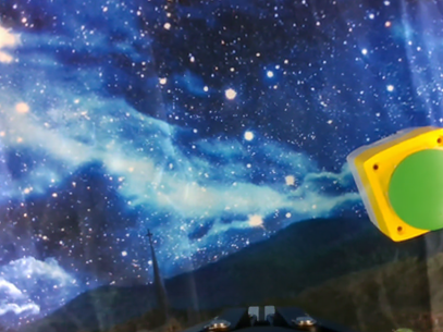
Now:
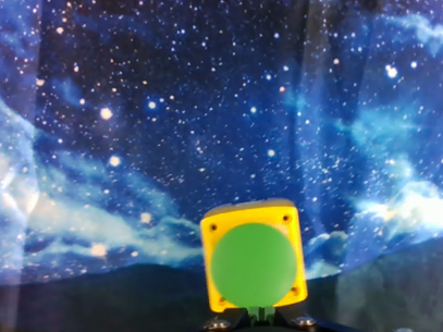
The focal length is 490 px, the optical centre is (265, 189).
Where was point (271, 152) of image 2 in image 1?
[390, 88]
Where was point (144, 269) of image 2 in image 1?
[300, 226]
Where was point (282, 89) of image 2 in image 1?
[388, 24]
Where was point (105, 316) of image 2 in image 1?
[275, 278]
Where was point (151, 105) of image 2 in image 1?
[269, 74]
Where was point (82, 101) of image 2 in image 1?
[205, 89]
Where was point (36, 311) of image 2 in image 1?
[213, 291]
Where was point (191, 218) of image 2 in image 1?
[330, 169]
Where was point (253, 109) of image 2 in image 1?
[363, 51]
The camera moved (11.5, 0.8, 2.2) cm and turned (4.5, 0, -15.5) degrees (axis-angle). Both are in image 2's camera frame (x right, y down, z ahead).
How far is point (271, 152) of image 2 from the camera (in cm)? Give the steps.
In image 1: (390, 88)
Lens distortion: small
Corrected for the turn = (390, 88) rotated by (-4.5, 0, 15.5) degrees = (406, 164)
Disparity in x = 406 - 271 = 135 px
Pixels from centre = 406 - 265 = 141 px
Depth = (focal length · move right - pixels from centre · move ahead) / disparity = (490 · 11.5 - 141 · 2.2) / 135 = (5635 - 310.2) / 135 = 5324.8 / 135 = 39.4 cm
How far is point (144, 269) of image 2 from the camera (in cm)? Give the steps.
In image 1: (300, 226)
Lens distortion: small
Corrected for the turn = (300, 226) rotated by (-4.5, 0, 15.5) degrees = (284, 273)
Disparity in x = 284 - 144 = 140 px
Pixels from centre = 284 - 265 = 19 px
Depth = (focal length · move right - pixels from centre · move ahead) / disparity = (490 · 11.5 - 19 · 2.2) / 140 = (5635 - 41.8) / 140 = 5593.2 / 140 = 40.0 cm
